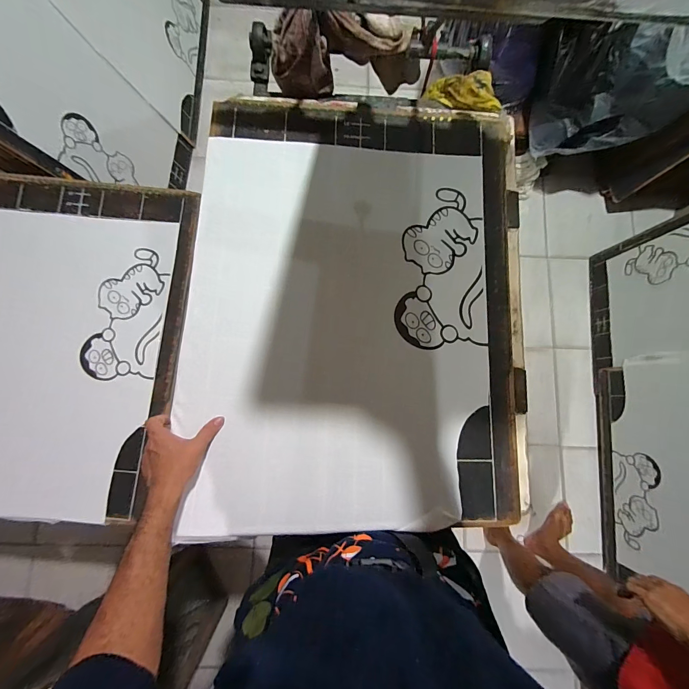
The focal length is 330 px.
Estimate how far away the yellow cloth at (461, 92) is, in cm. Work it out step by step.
Edges: (420, 100), (501, 106)
Actual size ≈ 17.5 cm
Size in pixels = √((501 - 420)² + (106 - 100)²) = 81 px
Depth = focal length · actual size / size in pixels = 330 · 17.5 / 81 = 71.3 cm
